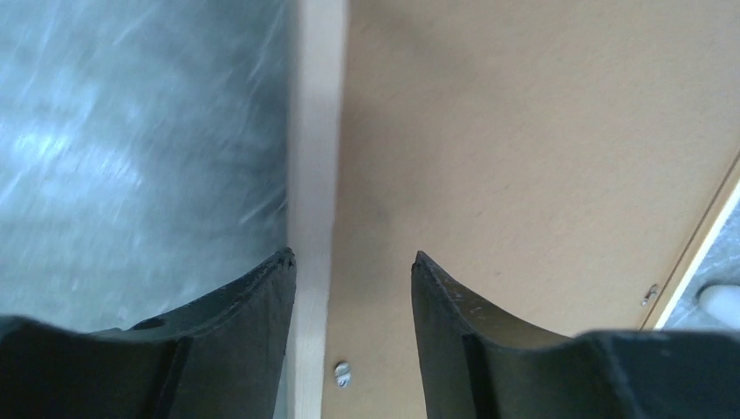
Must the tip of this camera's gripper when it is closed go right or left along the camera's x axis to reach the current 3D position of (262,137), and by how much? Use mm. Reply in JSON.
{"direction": "left", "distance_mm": 36}

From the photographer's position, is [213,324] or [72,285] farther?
[72,285]

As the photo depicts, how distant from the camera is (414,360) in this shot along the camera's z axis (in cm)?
23.3

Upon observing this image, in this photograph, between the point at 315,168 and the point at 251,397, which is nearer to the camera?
the point at 251,397

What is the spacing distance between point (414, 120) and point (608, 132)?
12.4 cm

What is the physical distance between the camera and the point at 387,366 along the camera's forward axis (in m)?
0.225

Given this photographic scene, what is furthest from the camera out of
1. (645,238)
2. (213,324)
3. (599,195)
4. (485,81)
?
(645,238)

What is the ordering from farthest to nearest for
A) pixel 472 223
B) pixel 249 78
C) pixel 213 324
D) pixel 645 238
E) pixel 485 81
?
pixel 645 238 > pixel 472 223 > pixel 485 81 > pixel 249 78 > pixel 213 324

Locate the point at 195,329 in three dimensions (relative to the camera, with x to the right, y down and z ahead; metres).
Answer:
(-0.032, 0.022, 0.070)

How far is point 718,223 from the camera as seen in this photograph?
11.30 inches

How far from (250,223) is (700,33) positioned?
252 mm

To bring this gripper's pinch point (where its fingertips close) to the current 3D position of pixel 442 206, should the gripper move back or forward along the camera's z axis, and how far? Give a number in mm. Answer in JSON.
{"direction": "forward", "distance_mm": 36}

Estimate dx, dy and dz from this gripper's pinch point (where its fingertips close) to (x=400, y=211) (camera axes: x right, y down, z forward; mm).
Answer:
(21, -18, 27)

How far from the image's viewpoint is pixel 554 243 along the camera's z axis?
0.234 metres

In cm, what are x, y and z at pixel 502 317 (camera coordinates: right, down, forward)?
(2.9, 2.3, 8.2)

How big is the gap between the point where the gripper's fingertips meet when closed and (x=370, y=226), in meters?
0.027

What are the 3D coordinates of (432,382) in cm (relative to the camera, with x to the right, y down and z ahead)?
(1.6, 4.3, 9.5)

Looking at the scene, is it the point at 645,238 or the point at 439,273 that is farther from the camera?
the point at 645,238

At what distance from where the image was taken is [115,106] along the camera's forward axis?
12.4 cm

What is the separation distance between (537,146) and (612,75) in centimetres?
5.2

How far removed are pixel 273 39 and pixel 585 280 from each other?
25.7cm

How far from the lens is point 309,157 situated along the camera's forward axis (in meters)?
0.143

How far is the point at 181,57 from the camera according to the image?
12.5 cm

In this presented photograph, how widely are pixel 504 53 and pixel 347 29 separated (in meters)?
0.071

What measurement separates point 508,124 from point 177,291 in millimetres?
168

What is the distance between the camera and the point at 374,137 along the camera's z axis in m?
0.154

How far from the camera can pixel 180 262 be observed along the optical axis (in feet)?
0.516
